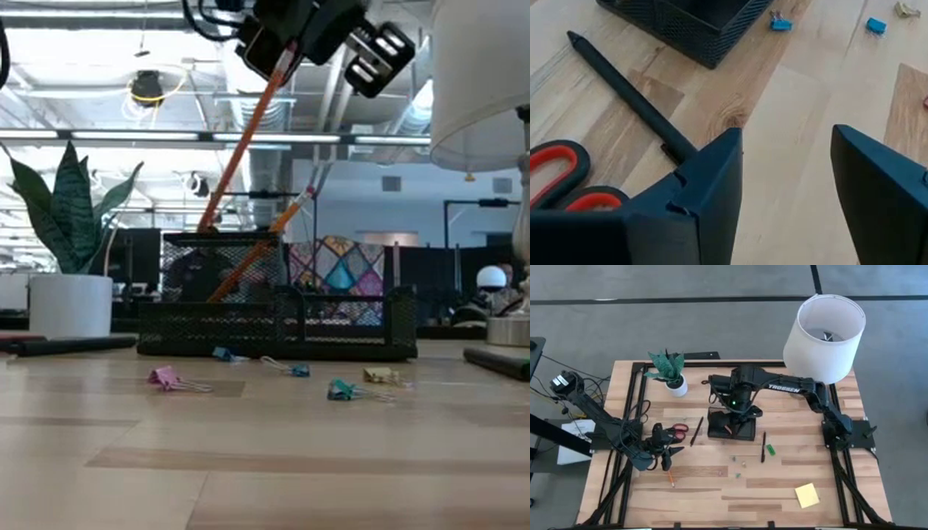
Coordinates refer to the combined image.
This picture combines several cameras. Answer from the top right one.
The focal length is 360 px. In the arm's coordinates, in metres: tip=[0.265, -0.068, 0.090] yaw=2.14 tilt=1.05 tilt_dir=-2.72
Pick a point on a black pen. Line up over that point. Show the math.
Black pen: at (626, 96)
Going straight down, the gripper lands at: (728, 238)
Gap right in the picture ~ -0.067 m
Gap up in the picture ~ 0.075 m
Picture right, in the arm's axes = (cos(yaw), sin(yaw)) = (cos(2.14), sin(2.14)) = (-0.539, 0.842)
Picture up, in the arm's axes = (-sin(yaw), cos(yaw)) = (-0.842, -0.539)
Move = gap right * picture right + gap up * picture up = -0.067 * (-0.539, 0.842) + 0.075 * (-0.842, -0.539) = (-0.027, -0.097) m
New position = tip + move = (0.265, -0.068) + (-0.027, -0.097) = (0.238, -0.165) m
Length of the move = sqrt((-0.027)**2 + (-0.097)**2) = 0.101 m
Lined up before moving (within 0.02 m)? 0.101 >= 0.02, so no
